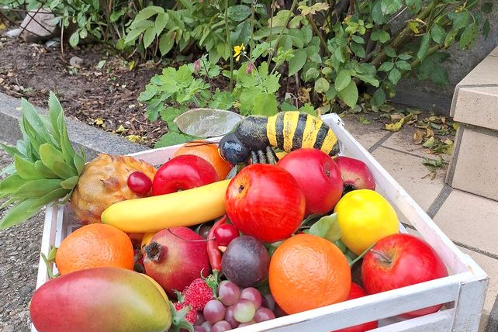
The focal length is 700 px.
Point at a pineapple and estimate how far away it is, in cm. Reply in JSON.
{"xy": [59, 171], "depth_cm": 70.0}
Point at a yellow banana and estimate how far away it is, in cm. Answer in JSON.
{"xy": [168, 209], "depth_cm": 66.7}
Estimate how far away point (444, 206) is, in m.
0.848
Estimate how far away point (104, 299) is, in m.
0.544
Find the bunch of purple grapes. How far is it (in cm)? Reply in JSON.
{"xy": [212, 323], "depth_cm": 58.9}
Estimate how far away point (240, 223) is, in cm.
63.6
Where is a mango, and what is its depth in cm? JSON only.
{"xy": [99, 310], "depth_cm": 53.9}
